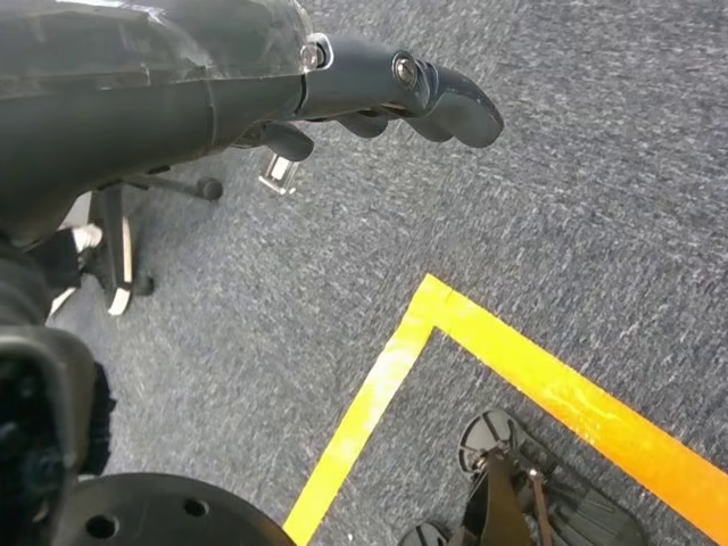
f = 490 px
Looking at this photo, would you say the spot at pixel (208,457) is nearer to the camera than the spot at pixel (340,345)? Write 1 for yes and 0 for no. 0
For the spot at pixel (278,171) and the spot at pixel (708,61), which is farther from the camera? spot at pixel (278,171)
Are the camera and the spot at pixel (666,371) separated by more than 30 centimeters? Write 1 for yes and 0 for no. 1
